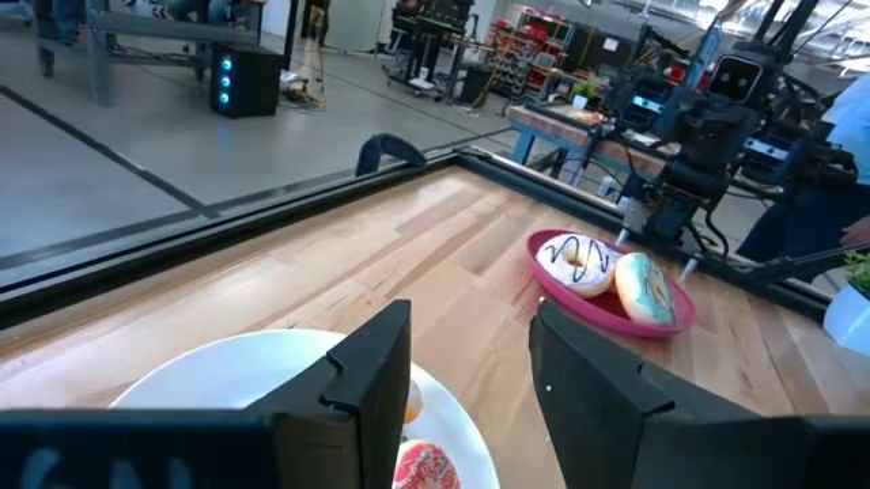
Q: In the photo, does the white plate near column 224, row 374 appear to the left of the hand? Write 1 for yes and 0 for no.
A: 1
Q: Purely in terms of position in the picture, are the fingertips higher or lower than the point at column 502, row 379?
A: higher
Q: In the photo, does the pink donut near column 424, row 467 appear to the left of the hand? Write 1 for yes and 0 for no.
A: 1
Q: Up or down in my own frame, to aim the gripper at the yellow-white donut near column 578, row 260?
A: down
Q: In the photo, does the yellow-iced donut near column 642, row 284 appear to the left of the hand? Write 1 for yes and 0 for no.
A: 0
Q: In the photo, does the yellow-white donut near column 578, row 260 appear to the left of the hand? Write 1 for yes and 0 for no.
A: 0
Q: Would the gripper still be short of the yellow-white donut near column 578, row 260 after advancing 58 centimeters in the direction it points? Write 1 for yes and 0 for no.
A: 0
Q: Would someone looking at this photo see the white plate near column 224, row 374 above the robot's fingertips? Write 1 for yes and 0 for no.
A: 0
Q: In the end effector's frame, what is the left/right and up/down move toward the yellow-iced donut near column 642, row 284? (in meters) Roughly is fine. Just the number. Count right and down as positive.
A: 0.19, 0.13
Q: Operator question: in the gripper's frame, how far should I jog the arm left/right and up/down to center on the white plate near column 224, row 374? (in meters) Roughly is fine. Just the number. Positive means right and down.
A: -0.14, 0.10
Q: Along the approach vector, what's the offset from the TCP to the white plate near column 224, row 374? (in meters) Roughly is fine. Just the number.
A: 0.12
